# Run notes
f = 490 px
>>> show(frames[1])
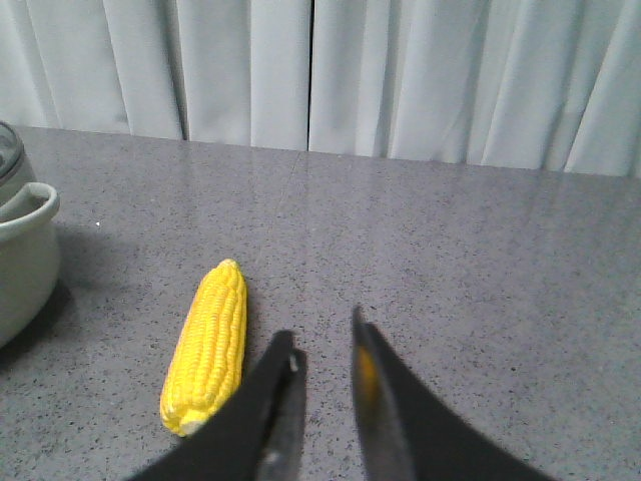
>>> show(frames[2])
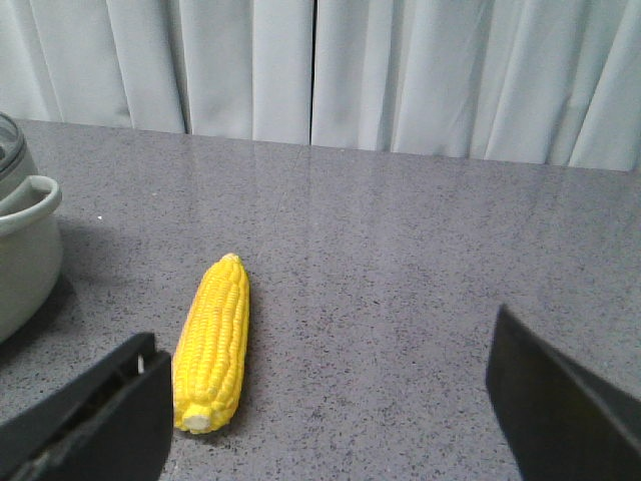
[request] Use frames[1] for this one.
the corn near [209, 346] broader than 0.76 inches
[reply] Yes
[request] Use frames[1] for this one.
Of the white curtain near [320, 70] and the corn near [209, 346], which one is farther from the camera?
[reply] The white curtain, I'd say.
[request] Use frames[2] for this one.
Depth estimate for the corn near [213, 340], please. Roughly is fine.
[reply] I'd estimate 14 inches.
